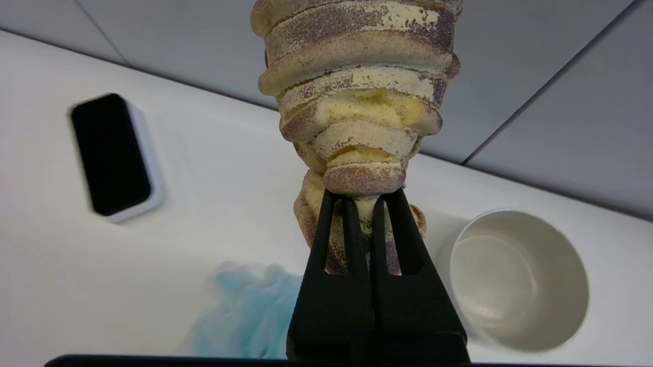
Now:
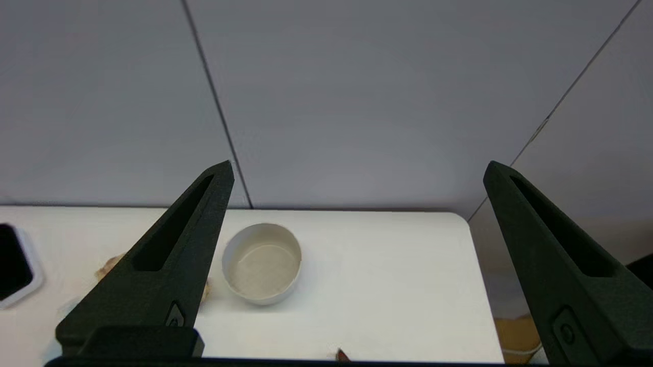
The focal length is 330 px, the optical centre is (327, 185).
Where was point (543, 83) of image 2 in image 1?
out of view
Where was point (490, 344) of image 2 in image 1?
out of view
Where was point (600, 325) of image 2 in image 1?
on the gripper
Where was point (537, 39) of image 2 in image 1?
out of view
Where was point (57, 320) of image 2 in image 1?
[180, 260]
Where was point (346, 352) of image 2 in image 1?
out of view
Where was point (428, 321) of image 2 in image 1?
out of view
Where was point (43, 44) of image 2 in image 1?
out of view
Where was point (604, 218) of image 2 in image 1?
out of view
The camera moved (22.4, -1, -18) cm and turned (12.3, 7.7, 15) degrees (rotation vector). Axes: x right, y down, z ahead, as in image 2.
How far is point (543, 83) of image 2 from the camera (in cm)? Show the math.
Match in image 1: out of view, so can't triangulate
Depth ≈ 37.3 cm
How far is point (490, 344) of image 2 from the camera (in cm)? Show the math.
Match in image 1: out of view, so can't triangulate
Depth ≈ 45.9 cm
